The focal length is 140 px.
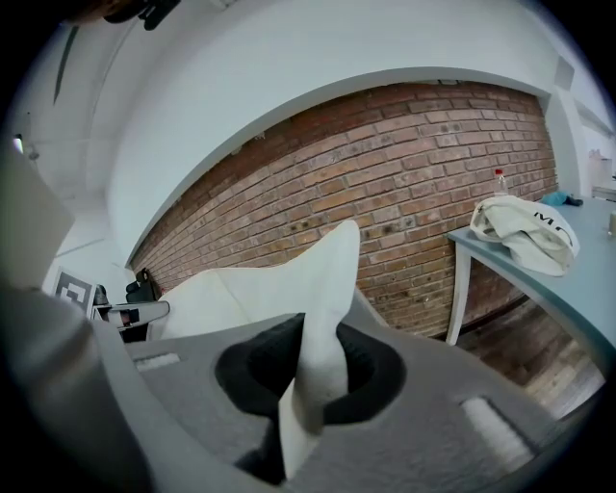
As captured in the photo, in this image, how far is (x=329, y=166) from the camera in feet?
1.821

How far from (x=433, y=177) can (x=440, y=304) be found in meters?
0.653

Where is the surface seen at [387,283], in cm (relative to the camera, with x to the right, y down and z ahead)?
(37.2, 19.2, 64.3)

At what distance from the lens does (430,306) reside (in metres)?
0.620

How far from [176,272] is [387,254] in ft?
5.535

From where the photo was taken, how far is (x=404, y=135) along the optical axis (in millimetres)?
443

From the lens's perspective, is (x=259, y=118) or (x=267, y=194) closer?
(x=259, y=118)

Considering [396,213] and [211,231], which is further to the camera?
[211,231]

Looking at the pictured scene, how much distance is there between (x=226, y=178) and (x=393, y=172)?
800 mm

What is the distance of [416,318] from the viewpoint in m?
0.659

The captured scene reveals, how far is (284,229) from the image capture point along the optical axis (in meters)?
0.687

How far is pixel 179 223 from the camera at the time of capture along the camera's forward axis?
0.876 m

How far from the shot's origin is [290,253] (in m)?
0.718

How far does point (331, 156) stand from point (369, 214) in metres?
0.285

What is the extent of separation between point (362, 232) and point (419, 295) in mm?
453

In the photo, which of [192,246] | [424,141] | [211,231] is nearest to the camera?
[424,141]

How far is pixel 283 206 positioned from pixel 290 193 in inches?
2.75

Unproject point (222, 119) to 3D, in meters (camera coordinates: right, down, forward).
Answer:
(-0.372, -0.527, 0.450)

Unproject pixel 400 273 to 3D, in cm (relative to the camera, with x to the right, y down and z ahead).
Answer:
(42.5, 14.1, 61.4)

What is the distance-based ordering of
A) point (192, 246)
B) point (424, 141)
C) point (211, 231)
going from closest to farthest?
point (424, 141), point (211, 231), point (192, 246)

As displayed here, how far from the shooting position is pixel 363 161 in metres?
0.519

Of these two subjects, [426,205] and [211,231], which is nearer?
[426,205]

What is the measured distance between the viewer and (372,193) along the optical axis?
54.8cm
